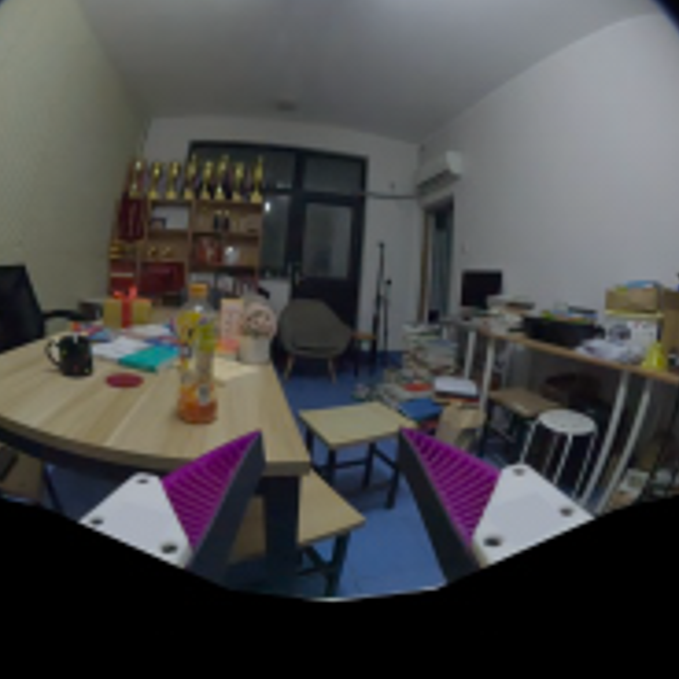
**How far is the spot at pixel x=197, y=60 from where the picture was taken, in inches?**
Roughly 74.7 inches.

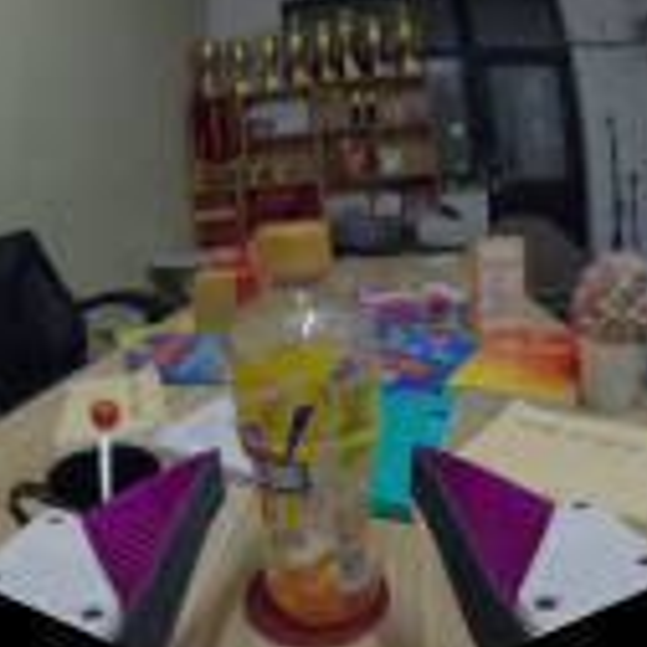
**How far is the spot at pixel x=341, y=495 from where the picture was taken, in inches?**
Roughly 7.6 inches.

